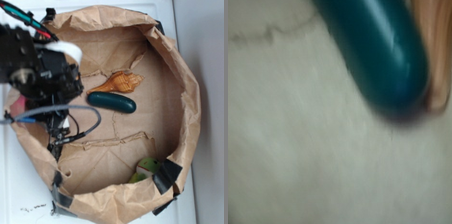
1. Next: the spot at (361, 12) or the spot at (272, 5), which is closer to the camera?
the spot at (361, 12)
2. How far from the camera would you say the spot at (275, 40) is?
0.112 m
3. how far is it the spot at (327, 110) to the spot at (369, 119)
0.014 m
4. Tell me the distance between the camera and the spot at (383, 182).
0.096 m
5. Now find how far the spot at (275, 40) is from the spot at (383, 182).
0.059 m
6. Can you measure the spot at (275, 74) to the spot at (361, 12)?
0.036 m
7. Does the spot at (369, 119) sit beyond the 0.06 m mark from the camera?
yep
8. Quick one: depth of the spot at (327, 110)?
0.104 m
